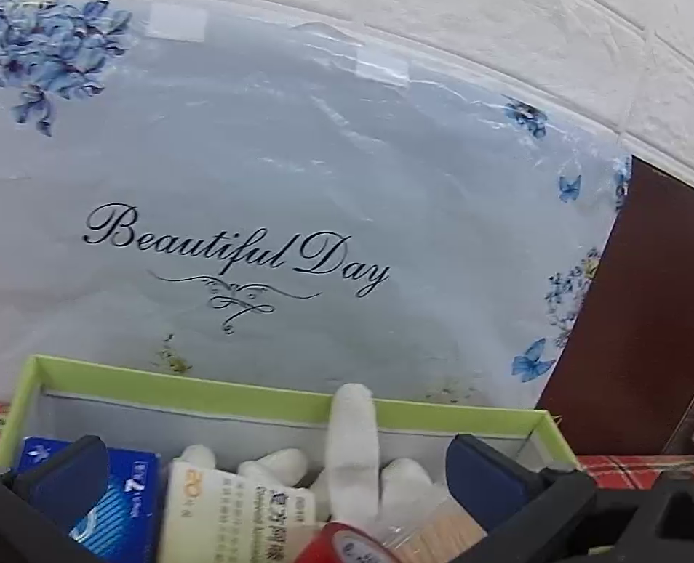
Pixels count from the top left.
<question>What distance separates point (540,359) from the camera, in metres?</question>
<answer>about 0.367 metres</answer>
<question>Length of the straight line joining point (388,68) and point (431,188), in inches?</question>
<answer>about 2.8 inches</answer>
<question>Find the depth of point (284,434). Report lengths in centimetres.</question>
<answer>about 25.3 centimetres</answer>
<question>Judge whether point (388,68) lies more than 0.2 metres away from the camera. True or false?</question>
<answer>true</answer>
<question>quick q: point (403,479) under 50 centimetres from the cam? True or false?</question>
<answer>true</answer>
